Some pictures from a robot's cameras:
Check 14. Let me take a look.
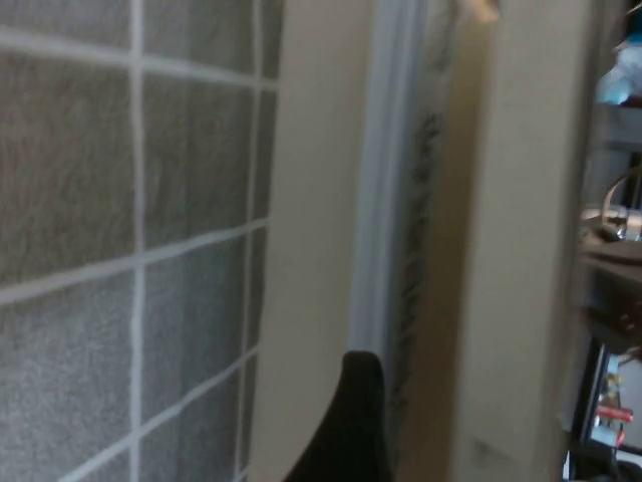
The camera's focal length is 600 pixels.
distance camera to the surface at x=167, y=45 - 133 mm
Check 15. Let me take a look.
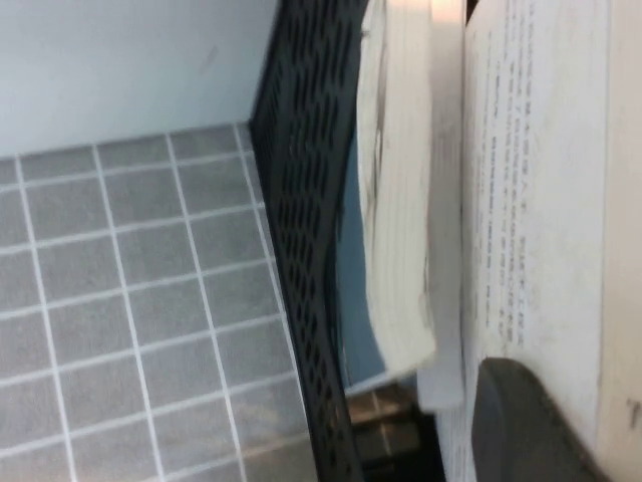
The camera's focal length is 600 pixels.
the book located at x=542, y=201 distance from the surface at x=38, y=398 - 392 mm
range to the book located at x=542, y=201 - 90 mm
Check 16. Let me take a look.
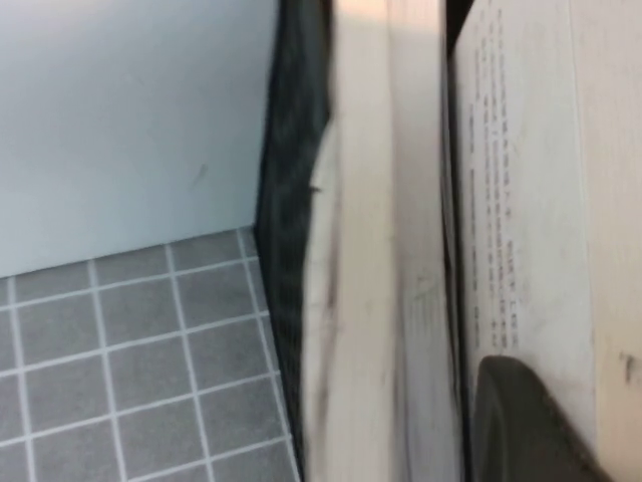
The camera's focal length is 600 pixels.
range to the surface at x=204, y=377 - 423 mm
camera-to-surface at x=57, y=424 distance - 397 mm
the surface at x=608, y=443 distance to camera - 81 mm
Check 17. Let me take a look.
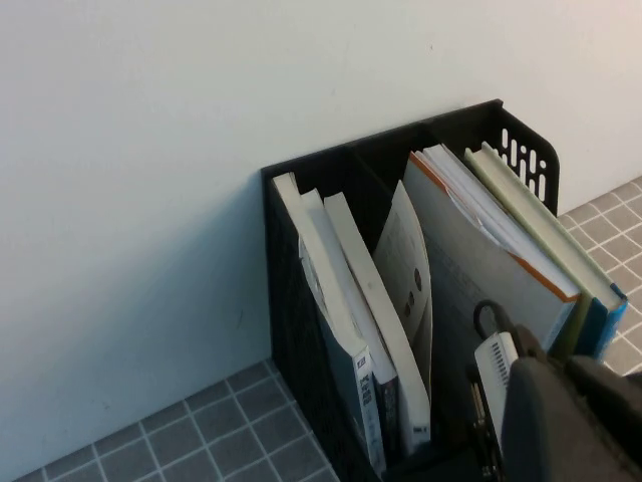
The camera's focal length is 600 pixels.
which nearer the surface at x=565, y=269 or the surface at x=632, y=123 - the surface at x=565, y=269
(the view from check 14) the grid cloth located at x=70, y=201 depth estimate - 113 mm
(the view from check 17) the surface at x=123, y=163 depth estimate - 451 mm
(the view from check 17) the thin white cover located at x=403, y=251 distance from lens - 522 mm
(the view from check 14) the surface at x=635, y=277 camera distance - 340 mm
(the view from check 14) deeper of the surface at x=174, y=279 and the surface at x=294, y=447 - the surface at x=294, y=447
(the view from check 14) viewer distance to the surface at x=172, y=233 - 141 mm
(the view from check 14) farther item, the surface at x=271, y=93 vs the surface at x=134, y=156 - the surface at x=271, y=93
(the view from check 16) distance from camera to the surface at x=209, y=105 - 301 mm
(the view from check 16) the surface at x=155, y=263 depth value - 451 mm
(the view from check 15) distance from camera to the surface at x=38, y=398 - 400 mm
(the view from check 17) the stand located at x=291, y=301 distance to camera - 578 mm
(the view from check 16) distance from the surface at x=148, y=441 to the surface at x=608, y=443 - 367 mm
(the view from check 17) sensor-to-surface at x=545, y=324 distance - 477 mm
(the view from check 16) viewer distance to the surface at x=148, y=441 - 401 mm
